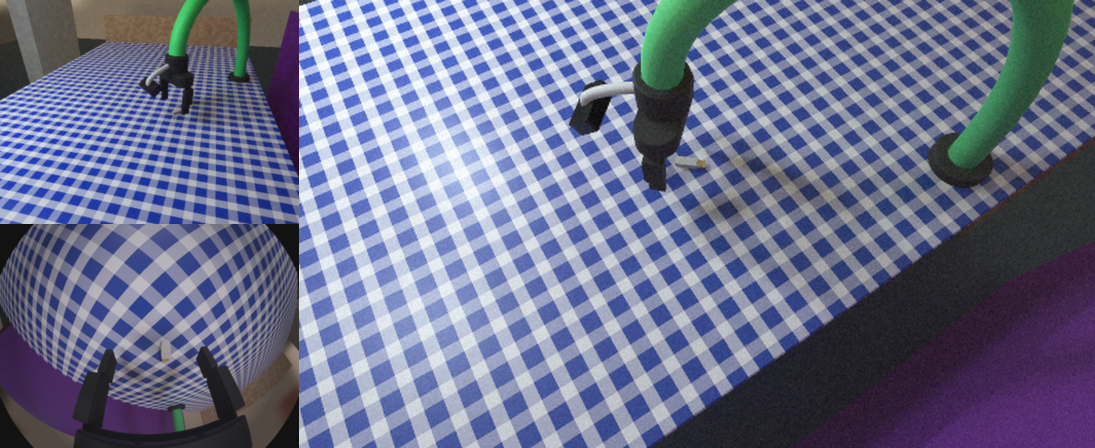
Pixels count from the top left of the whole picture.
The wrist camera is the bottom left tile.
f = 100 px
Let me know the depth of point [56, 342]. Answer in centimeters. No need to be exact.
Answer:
Around 15 centimeters
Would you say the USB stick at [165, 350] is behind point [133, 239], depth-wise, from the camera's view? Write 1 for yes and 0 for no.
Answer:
1
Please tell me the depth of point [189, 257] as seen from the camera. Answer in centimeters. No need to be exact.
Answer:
Around 8 centimeters
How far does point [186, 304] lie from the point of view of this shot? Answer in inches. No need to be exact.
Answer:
Around 5 inches
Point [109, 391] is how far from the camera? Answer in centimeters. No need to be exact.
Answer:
Around 26 centimeters
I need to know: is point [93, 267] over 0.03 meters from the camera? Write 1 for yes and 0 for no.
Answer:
1
